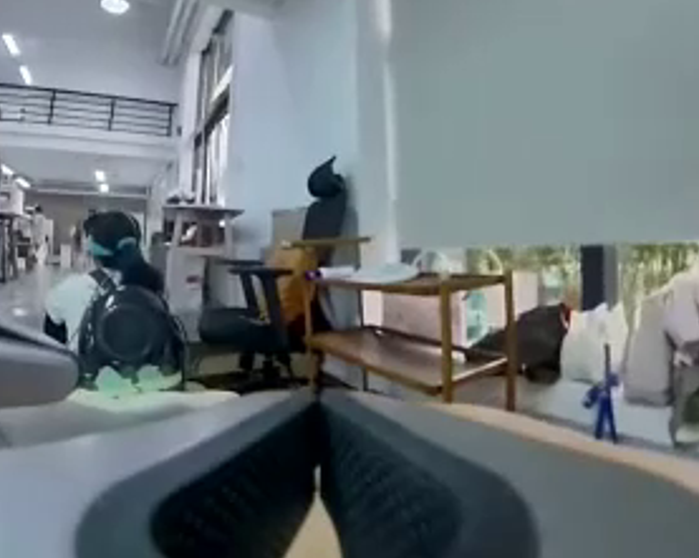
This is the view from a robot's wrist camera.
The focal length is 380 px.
(1) Estimate how far from the lens point x=483, y=294 is. (Unit: m) Digits only.
Solution: 1.33
(2) distance point x=483, y=294 and point x=619, y=286
(Unit: m) Digits only.
Solution: 0.45
(3) From this vantage point, how far off is point x=344, y=261 in m? Digits only.
Solution: 1.77
(4) I need to know: is point x=127, y=294 over 2 metres from the camera?
Solution: no
(5) 1.9 metres — is point x=447, y=51 closer than that to the camera?
Solution: yes
(6) please estimate depth for point x=402, y=354
(Unit: m) Digits only.
Solution: 1.19
(7) How much distance separates the camera from point x=182, y=218 in m? Digits only.
Solution: 2.64
(8) Can you measure point x=182, y=218 to point x=344, y=261 in m? Digits only.
Solution: 1.53
